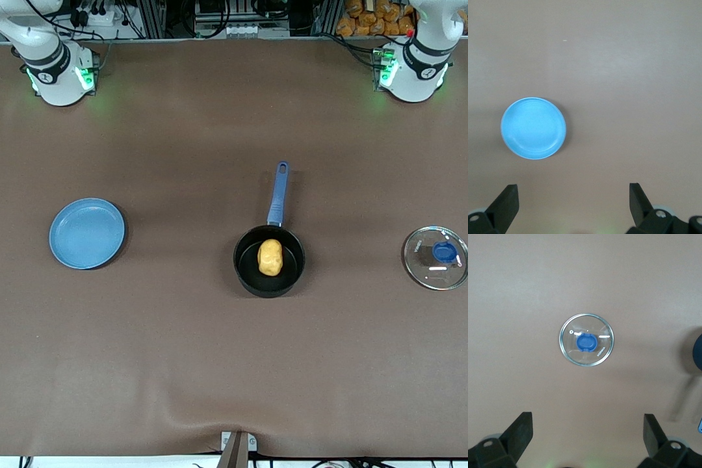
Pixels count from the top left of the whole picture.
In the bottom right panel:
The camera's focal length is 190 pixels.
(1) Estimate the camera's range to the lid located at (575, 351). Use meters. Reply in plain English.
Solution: The distance between the lens and the lid located at (575, 351) is 0.613 meters.
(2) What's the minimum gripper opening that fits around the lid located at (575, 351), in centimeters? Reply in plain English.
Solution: The span of the lid located at (575, 351) from edge to edge is 17.4 centimeters.
